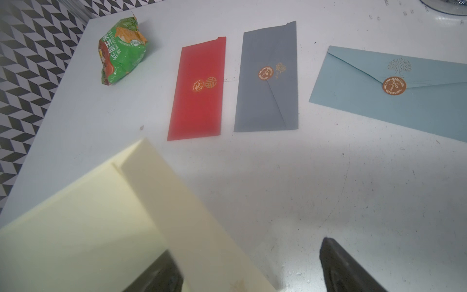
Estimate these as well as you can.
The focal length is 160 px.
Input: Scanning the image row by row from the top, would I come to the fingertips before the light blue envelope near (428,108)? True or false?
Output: false
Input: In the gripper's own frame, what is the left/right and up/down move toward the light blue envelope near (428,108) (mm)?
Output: 249 mm right, then 39 mm up
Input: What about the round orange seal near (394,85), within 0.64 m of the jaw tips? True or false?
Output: true
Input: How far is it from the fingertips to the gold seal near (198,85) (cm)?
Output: 32 cm
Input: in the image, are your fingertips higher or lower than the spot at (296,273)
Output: higher
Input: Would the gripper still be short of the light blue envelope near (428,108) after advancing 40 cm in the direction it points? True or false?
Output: false
